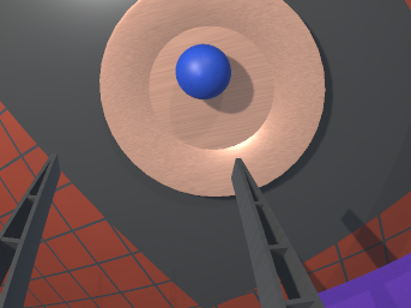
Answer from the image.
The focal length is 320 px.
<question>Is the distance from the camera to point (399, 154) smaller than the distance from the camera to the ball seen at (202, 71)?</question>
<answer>nope</answer>
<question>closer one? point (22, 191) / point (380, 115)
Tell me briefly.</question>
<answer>The nearer one is point (380, 115).</answer>
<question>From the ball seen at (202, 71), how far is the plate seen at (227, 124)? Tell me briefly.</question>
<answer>Around 0.064 m.</answer>
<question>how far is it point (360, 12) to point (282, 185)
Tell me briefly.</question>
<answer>My estimate is 0.158 m.</answer>
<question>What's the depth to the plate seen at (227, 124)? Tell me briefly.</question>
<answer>Its depth is about 0.255 m.</answer>
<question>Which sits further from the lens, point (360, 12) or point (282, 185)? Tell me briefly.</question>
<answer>Point (282, 185) is further away.</answer>
